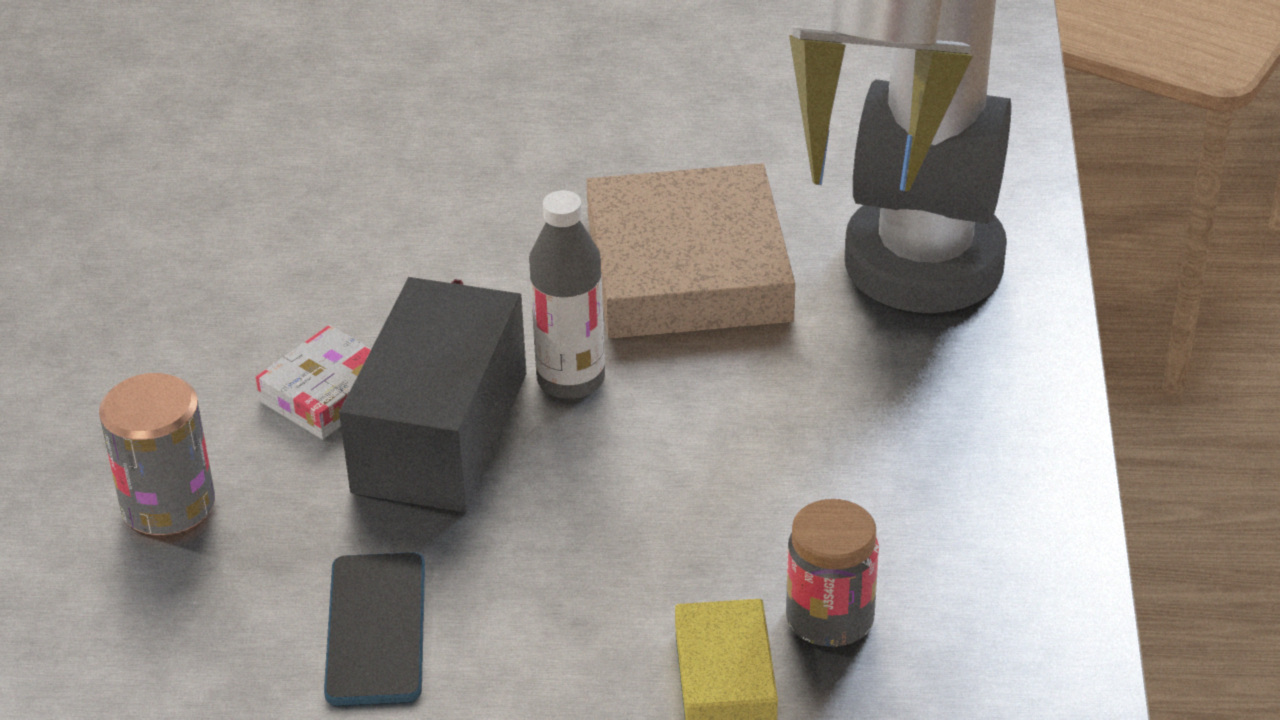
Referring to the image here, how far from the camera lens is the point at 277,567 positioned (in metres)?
1.862

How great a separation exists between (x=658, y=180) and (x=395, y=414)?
40.8 cm

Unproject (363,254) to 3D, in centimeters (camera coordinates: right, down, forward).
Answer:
(-24.4, -9.3, 215.0)

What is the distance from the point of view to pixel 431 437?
185.7 centimetres

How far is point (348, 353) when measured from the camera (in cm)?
200.5

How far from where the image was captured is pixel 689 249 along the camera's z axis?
207.6 centimetres

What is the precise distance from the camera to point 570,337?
6.423 feet

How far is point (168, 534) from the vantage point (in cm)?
188.5

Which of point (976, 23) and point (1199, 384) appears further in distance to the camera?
point (1199, 384)

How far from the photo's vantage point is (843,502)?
5.791 ft

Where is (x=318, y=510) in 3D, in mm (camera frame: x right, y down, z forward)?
(-252, 118, 1908)

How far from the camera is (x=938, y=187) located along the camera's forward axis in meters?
2.000

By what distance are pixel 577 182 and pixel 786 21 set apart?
1.083 feet

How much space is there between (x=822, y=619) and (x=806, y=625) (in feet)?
0.056

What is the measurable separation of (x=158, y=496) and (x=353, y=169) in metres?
0.489

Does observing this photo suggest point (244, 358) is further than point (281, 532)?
Yes

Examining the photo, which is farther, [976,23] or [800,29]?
[976,23]
